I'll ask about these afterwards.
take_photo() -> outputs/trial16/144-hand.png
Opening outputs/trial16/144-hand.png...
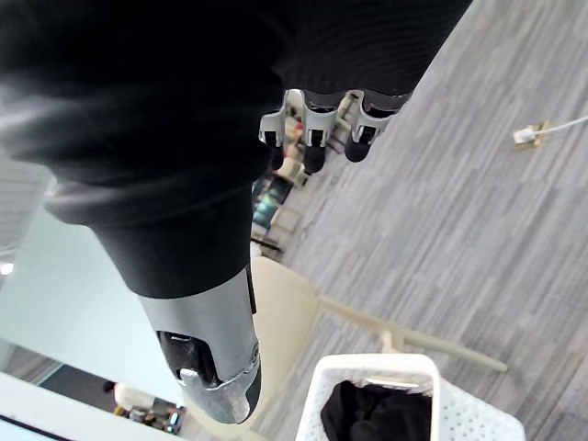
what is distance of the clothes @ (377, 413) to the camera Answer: 41.0 cm
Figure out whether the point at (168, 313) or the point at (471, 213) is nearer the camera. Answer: the point at (168, 313)
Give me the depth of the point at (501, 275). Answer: 84.3 cm
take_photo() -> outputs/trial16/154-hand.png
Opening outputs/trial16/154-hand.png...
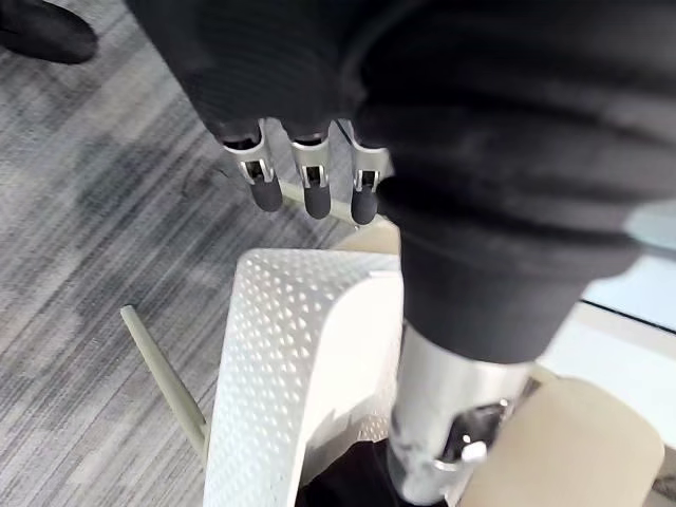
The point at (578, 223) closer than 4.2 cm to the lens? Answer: no
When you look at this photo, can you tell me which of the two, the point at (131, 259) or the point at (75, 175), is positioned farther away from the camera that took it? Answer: the point at (131, 259)
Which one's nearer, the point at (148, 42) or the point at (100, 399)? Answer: the point at (148, 42)
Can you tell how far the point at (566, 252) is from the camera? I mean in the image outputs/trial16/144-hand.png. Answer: 70.6 cm
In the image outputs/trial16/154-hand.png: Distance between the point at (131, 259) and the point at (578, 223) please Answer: 65.4 cm
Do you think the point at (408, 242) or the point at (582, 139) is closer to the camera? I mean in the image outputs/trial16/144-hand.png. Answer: the point at (582, 139)
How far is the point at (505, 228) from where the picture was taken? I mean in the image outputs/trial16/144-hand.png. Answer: 90.3 cm
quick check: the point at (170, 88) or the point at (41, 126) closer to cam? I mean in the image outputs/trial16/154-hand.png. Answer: the point at (41, 126)
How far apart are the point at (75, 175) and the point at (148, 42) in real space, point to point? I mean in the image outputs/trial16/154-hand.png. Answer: 22.8 cm
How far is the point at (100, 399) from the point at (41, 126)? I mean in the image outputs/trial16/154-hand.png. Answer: 47.6 cm
